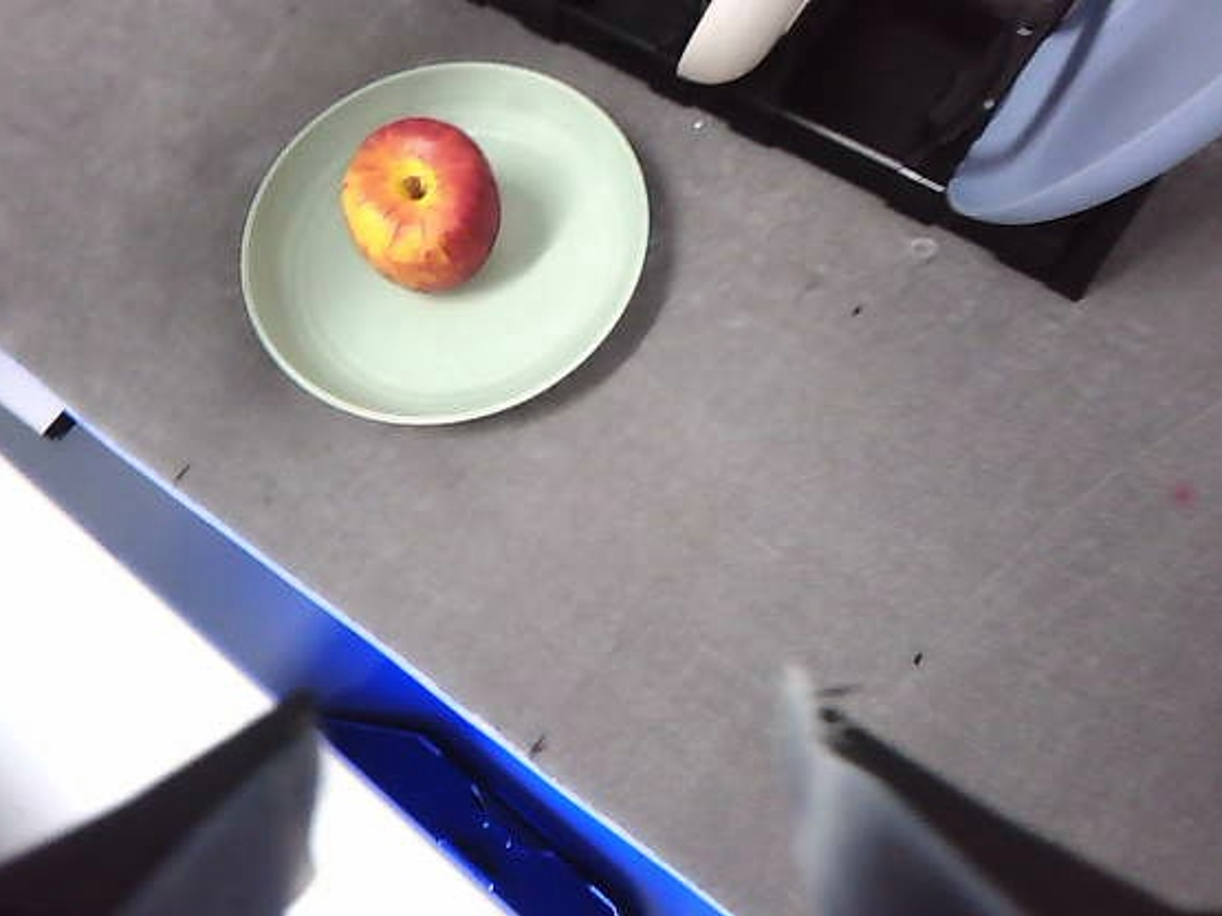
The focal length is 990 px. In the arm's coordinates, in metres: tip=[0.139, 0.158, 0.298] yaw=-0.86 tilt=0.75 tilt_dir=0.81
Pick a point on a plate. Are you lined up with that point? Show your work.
Plate: at (393, 353)
Going straight down, the gripper lands at: (618, 847)
Gap right in the picture ~ -0.106 m
Gap up in the picture ~ 0.229 m
Picture right, in the arm's axes = (cos(yaw), sin(yaw)) = (cos(-0.86), sin(-0.86)) = (0.652, -0.758)
Picture up, in the arm's axes = (-sin(yaw), cos(yaw)) = (0.758, 0.652)
Move = gap right * picture right + gap up * picture up = -0.106 * (0.652, -0.758) + 0.229 * (0.758, 0.652) = (0.104, 0.230) m
Target = tip + move = (0.139, 0.158) + (0.104, 0.230) = (0.243, 0.388) m
Distance to move = sqrt(0.104**2 + 0.230**2) = 0.252 m
Lined up (within 0.02 m)? 0.252 >= 0.02, so no
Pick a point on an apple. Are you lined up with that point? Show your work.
Apple: at (421, 203)
Going straight down, the gripper lands at: (618, 847)
Gap right in the picture ~ -0.080 m
Gap up in the picture ~ 0.267 m
Picture right, in the arm's axes = (cos(yaw), sin(yaw)) = (cos(-0.86), sin(-0.86)) = (0.652, -0.758)
Picture up, in the arm's axes = (-sin(yaw), cos(yaw)) = (0.758, 0.652)
Move = gap right * picture right + gap up * picture up = -0.080 * (0.652, -0.758) + 0.267 * (0.758, 0.652) = (0.150, 0.235) m
Target = tip + move = (0.139, 0.158) + (0.150, 0.235) = (0.289, 0.393) m
Distance to move = sqrt(0.150**2 + 0.235**2) = 0.279 m
Lined up (within 0.02 m)? 0.279 >= 0.02, so no
